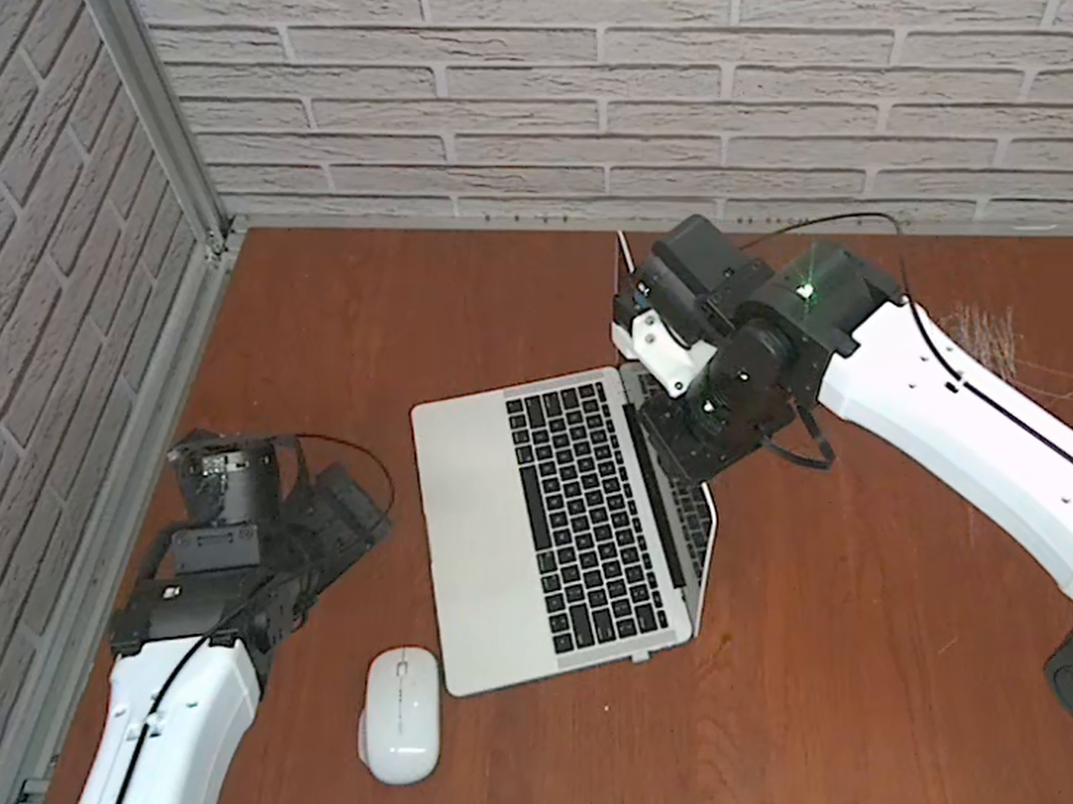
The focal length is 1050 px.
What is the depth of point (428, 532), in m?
0.974
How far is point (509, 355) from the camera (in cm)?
111.6
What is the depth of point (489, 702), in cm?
88.5
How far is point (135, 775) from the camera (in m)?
0.485
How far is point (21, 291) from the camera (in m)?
0.903
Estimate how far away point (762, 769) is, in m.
0.850
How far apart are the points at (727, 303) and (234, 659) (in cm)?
33.4
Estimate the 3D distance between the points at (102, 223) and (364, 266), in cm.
27.0
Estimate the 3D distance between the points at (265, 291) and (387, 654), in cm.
47.8
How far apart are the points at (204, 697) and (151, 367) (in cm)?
72.2
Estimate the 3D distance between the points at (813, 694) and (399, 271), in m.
0.644
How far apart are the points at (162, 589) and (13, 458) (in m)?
0.411
